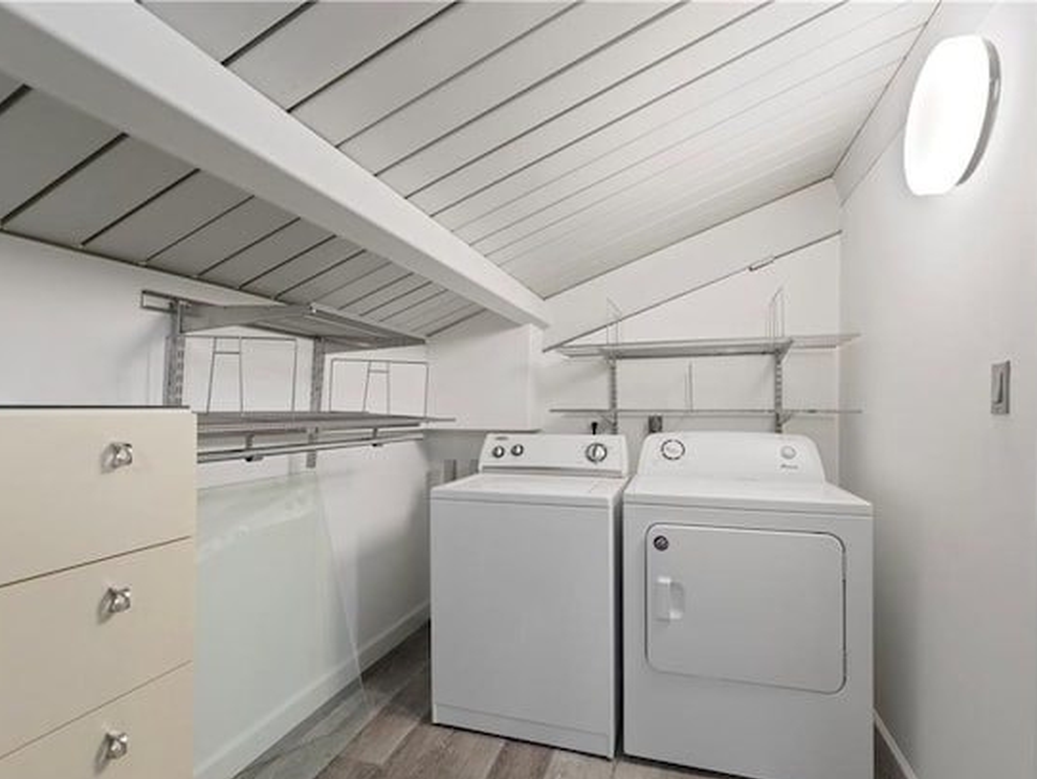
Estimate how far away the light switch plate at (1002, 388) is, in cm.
114.1
